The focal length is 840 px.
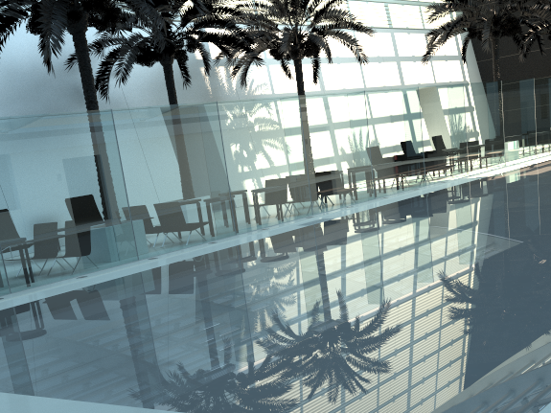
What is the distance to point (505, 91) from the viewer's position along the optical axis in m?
29.0

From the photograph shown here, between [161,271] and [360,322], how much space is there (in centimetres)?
652

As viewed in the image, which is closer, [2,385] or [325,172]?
[2,385]

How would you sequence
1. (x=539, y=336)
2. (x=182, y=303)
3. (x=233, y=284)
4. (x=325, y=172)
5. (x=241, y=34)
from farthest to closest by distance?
(x=241, y=34) → (x=325, y=172) → (x=233, y=284) → (x=182, y=303) → (x=539, y=336)

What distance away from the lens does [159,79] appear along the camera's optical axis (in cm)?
2609

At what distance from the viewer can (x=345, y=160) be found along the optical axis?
21172mm

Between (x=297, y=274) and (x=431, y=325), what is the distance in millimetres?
4203

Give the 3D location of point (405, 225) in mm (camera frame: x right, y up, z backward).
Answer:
(2342, -360, -15436)

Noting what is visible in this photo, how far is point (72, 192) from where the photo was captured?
14.4 meters

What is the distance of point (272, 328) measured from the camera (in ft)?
26.4

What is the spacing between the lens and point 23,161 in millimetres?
13663

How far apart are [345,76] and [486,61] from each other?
12.2 meters

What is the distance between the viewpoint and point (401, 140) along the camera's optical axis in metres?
23.4

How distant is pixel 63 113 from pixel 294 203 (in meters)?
6.50

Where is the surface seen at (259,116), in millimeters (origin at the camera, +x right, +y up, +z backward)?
(-351, 1828, -18579)

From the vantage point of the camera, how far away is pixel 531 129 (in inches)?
1212

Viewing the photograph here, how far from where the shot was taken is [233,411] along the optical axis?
5473 mm

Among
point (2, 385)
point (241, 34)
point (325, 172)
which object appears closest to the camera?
point (2, 385)

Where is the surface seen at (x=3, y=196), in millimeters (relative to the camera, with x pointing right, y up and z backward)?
(-4231, 143, -13287)

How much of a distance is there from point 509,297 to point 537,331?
1425 millimetres

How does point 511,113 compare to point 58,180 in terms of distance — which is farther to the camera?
point 511,113

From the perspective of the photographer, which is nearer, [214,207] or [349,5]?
[214,207]

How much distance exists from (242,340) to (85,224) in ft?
24.7
